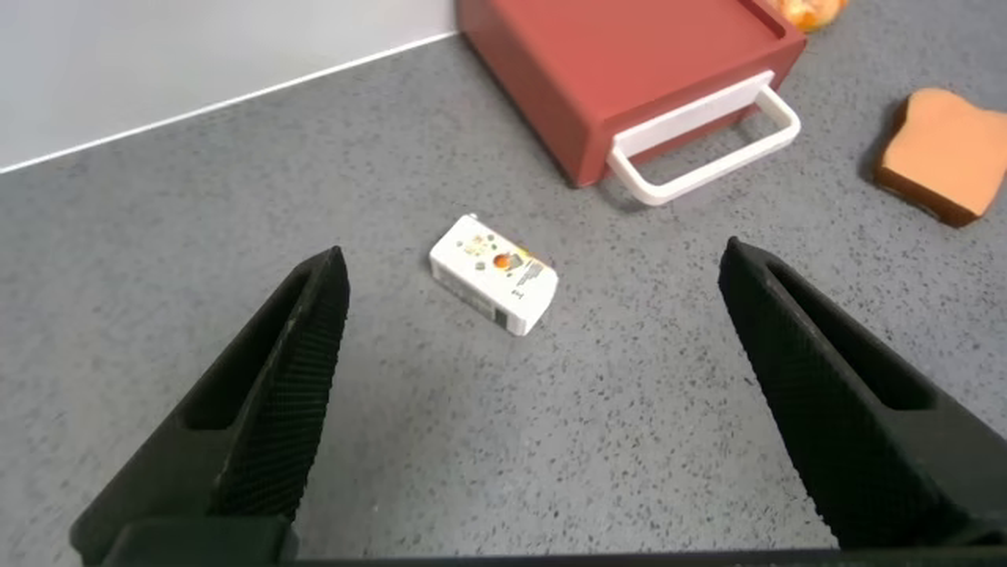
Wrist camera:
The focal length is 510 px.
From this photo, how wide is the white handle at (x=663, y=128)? 59mm
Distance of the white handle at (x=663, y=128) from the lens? 378mm
